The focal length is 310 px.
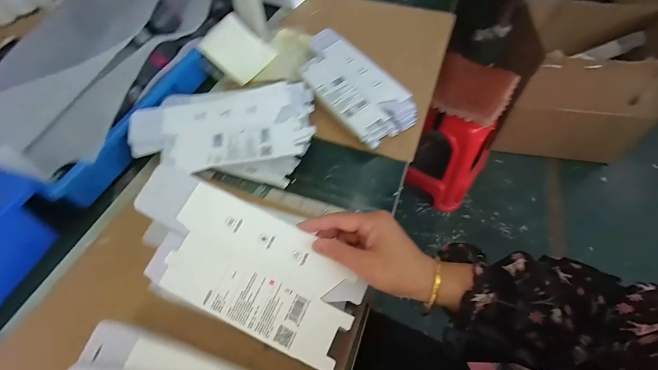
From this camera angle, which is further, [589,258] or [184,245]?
[589,258]

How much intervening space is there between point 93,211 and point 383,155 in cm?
51.1

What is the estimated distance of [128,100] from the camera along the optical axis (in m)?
0.549

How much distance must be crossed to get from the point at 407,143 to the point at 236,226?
1.148 feet

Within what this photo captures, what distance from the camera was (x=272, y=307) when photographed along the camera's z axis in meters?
0.332

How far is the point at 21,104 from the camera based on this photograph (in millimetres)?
448

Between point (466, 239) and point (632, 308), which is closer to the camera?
point (632, 308)

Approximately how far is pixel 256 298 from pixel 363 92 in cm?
39.6

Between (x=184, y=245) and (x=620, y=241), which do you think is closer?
(x=184, y=245)

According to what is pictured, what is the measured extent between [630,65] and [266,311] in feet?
4.760

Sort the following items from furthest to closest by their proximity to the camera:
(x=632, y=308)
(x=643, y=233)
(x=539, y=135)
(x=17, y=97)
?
(x=539, y=135) → (x=643, y=233) → (x=17, y=97) → (x=632, y=308)

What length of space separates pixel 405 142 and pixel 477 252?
289 millimetres

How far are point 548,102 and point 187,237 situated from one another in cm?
164.3

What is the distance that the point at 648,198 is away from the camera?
1.249m

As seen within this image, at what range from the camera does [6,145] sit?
0.427m

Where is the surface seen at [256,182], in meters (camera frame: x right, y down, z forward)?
(-0.122, -0.005, 0.525)

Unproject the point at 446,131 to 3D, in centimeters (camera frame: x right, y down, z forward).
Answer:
(40.0, -18.2, 103.8)

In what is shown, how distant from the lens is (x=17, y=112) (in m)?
0.442

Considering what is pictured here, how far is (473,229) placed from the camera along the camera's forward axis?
1.251 m

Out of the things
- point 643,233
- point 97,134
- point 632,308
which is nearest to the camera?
point 632,308

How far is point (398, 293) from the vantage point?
306 mm

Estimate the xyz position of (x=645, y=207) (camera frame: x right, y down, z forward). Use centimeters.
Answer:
(129.7, 9.1, 123.4)

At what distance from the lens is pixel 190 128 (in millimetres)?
511
